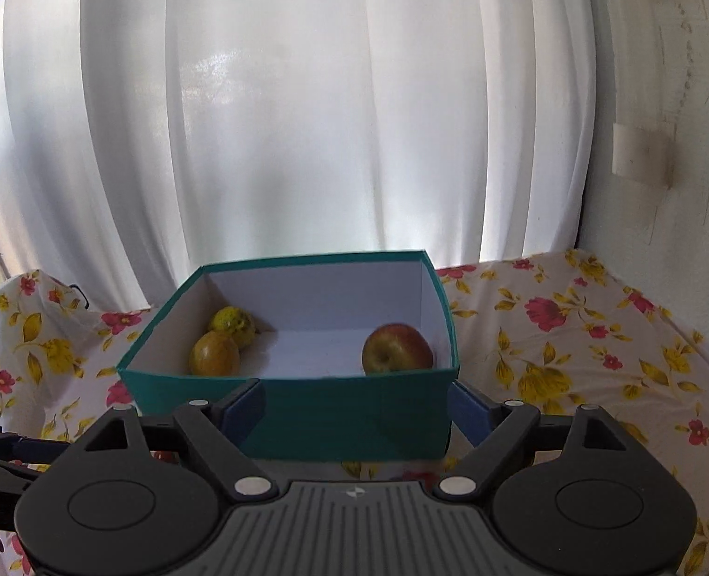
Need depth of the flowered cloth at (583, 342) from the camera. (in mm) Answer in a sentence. The flowered cloth at (583, 342) has a depth from the camera of 385 mm.
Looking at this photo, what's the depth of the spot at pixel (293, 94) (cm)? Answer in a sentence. Measured from the camera, the spot at pixel (293, 94) is 42.9 cm away.
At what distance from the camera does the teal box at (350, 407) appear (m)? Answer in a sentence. Looking through the camera, the teal box at (350, 407) is about 0.242 m away.
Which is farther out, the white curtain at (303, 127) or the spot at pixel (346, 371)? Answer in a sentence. Out of the white curtain at (303, 127) and the spot at pixel (346, 371), the one further from the camera is the white curtain at (303, 127).
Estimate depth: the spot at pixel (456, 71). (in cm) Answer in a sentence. Seen from the camera, the spot at pixel (456, 71) lies at a depth of 42.1 cm.
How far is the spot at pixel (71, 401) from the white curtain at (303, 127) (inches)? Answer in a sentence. A straight line from the spot at pixel (71, 401) to the white curtain at (303, 127) would be 20.4 in long.
